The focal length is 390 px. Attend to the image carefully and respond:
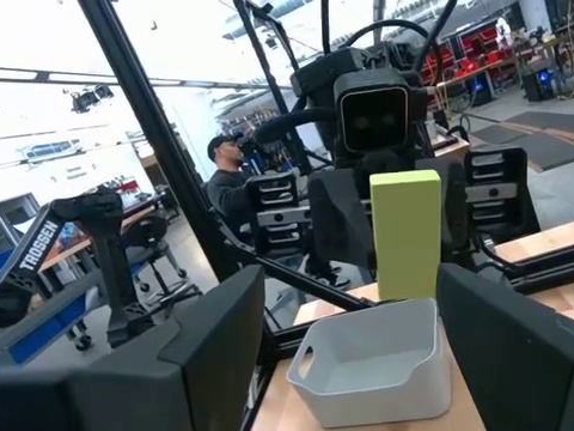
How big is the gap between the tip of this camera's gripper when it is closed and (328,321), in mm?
494

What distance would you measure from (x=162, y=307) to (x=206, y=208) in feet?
11.468

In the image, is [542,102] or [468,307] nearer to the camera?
[468,307]

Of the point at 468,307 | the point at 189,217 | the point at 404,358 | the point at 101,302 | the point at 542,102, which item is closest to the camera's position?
the point at 468,307

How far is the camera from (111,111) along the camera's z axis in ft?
16.634

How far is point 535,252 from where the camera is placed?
0.632 meters

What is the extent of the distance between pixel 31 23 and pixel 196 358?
13.773 feet

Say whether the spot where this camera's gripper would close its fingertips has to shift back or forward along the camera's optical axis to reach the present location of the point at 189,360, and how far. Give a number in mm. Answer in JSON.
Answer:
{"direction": "back", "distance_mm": 48}

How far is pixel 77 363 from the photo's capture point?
3498 mm

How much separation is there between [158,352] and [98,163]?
17.807ft

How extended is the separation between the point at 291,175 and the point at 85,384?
257 mm

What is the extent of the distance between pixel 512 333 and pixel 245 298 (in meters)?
0.054

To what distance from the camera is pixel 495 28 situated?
487.5 centimetres

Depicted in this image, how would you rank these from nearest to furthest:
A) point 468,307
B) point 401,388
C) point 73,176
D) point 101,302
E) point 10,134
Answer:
point 468,307 < point 401,388 < point 101,302 < point 10,134 < point 73,176

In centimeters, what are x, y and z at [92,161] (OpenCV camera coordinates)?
(-234.5, -66.3, 489.1)

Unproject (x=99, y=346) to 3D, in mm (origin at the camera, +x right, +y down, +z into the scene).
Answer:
(-1725, 1214, 3742)

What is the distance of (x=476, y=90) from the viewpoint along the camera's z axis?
547.5cm

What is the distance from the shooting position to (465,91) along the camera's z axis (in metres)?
5.459

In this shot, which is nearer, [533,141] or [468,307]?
[468,307]

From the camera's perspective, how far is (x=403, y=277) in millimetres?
178

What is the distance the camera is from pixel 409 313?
1.718 feet

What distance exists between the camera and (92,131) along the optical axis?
4914 mm

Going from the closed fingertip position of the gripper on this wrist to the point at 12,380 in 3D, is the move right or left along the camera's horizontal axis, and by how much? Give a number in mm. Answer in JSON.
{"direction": "left", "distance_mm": 44}

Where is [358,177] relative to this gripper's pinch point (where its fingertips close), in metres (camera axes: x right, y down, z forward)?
(0.030, -0.044, 0.157)

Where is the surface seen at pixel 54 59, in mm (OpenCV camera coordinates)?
(-1977, -1335, 3448)

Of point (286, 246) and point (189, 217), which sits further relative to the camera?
point (189, 217)

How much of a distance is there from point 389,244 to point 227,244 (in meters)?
0.499
